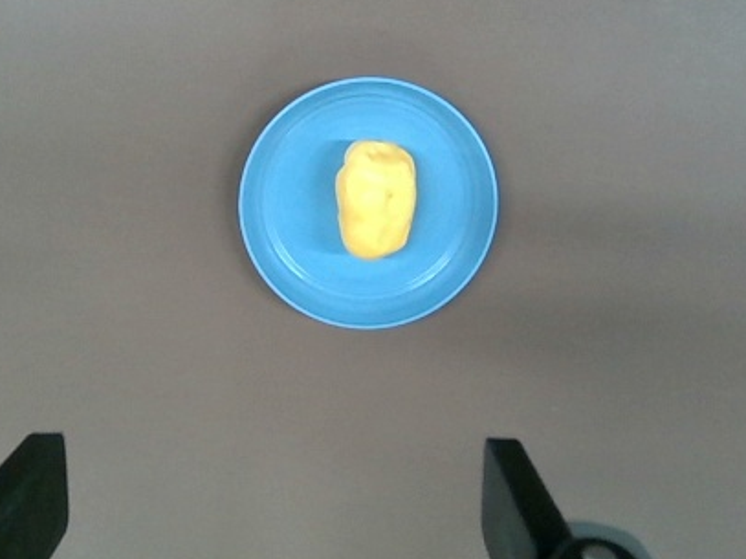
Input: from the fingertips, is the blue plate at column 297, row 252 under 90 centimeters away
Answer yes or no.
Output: yes
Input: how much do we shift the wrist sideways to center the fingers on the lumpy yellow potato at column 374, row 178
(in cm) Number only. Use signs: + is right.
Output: +4.7
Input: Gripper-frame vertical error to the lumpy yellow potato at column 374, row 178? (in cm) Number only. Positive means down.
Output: -3.2
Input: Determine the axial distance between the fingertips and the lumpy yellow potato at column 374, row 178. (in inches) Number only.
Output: 13.7
